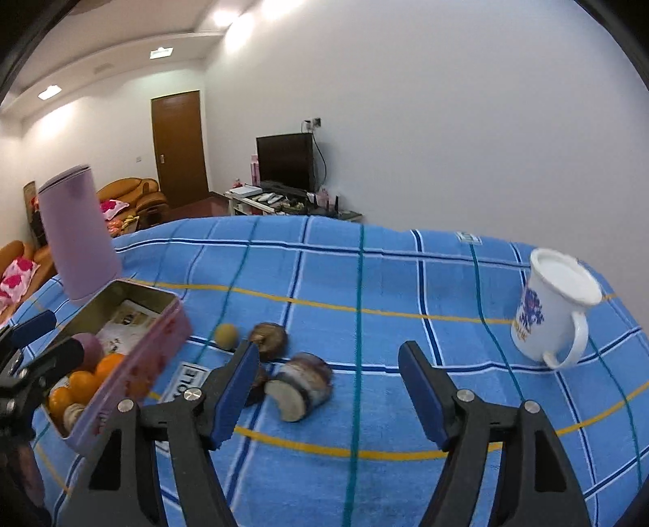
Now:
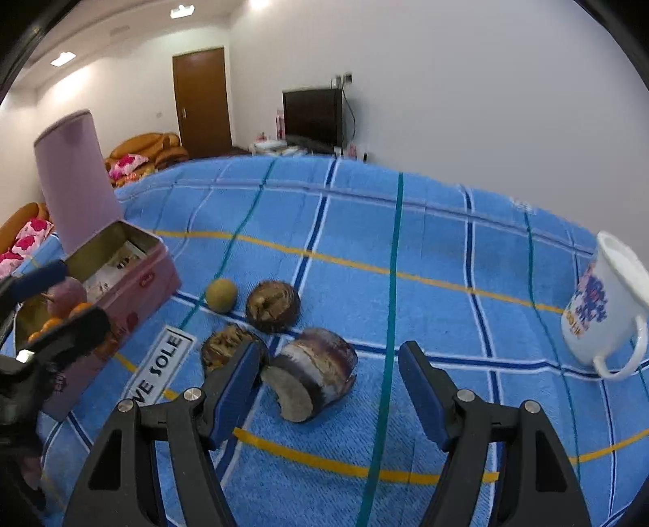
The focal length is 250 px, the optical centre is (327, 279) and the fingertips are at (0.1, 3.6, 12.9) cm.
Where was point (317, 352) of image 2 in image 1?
[305, 368]
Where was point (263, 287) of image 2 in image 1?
[259, 327]
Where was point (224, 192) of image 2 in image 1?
[216, 249]
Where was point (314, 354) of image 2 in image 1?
[303, 369]
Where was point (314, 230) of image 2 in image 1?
[295, 280]
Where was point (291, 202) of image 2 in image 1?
[274, 257]
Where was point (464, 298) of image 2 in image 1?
[418, 322]
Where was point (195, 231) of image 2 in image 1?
[195, 284]
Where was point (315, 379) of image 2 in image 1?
[305, 387]
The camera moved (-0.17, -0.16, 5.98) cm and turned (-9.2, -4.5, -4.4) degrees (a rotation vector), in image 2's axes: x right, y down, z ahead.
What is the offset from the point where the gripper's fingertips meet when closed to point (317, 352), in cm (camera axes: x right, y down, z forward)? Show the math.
Match in image 1: (305, 368)
Lens distortion: too large to triangulate
Depth ≈ 12.0 cm
Right of the camera = (x - centre x) * depth / focal length = (317 - 327) * 12.0 / 250 = -0.5 cm
Down from the camera = (y - centre y) * depth / focal length = (352 - 279) * 12.0 / 250 = 3.5 cm
From the fingertips = (right, down, depth) - fingertips = (-0.5, 3.5, 12.0) - (0.1, 3.6, 12.9) = (-0.6, -0.1, -0.9) cm
If I closed now, would that point be between the fingertips? yes
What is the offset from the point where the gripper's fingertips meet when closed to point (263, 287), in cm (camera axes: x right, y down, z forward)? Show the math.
Match in image 1: (259, 327)
Lens distortion: too large to triangulate
Depth ≈ 17.7 cm
Right of the camera ≈ -4.7 cm
Down from the camera ≈ 0.6 cm
From the fingertips = (right, down, depth) - fingertips = (-4.7, 0.6, 17.7) - (0.1, 3.6, 12.9) = (-4.8, -3.0, 4.8) cm
If I closed now, would that point be between the fingertips? no
